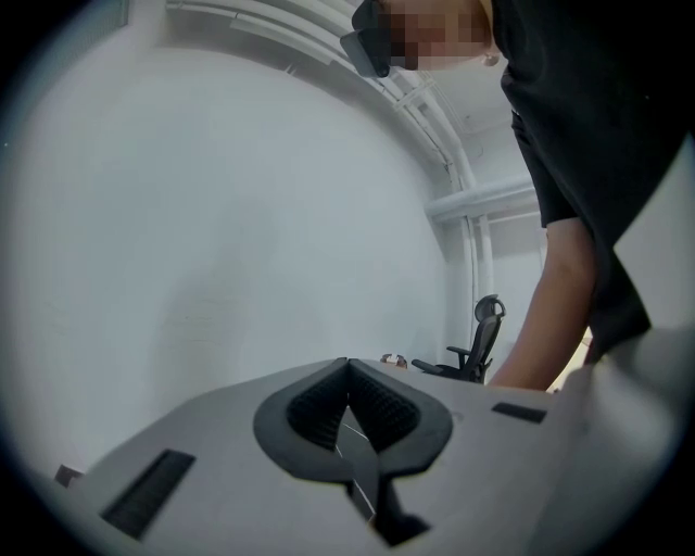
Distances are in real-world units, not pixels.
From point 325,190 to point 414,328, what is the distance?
3.995ft

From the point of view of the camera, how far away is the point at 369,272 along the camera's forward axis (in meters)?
0.992

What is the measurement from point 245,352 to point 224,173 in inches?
29.20

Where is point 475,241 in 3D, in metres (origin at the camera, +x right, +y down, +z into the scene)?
(1.315, -0.386, 1.431)

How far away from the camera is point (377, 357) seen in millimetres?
1002

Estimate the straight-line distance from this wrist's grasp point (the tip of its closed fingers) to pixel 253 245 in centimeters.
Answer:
65.6

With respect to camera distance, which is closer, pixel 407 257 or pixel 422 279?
pixel 407 257

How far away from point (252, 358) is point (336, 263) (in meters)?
0.587

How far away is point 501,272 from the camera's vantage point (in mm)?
1295

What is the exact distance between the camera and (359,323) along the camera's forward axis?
36.45 inches

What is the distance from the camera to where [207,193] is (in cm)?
48.4

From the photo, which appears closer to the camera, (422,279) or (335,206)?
(335,206)

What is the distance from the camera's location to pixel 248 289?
1.918 ft

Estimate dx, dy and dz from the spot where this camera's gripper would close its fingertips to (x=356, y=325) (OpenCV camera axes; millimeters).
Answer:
(42, 211, 800)

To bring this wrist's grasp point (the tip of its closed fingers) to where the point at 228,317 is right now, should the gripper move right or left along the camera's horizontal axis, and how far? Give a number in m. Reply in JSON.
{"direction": "left", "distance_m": 0.458}

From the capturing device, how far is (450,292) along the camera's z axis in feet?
5.720

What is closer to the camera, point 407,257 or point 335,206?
point 335,206

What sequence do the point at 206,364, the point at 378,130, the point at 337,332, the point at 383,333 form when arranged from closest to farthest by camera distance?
1. the point at 206,364
2. the point at 337,332
3. the point at 383,333
4. the point at 378,130

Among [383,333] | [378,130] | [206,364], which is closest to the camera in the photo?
[206,364]

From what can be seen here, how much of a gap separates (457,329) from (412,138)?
7.719 ft

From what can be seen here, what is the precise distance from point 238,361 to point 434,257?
179.7 centimetres

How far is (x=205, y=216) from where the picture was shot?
48.5cm

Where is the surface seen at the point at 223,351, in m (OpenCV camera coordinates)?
(-0.472, 0.275, 0.504)

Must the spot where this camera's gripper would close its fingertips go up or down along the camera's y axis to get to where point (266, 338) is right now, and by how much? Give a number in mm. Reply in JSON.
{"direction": "down", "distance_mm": 192}

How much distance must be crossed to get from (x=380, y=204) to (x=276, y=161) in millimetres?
726

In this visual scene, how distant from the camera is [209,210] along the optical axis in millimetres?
491

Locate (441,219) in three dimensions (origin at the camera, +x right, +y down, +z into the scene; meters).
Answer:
(1.009, -0.638, 1.579)
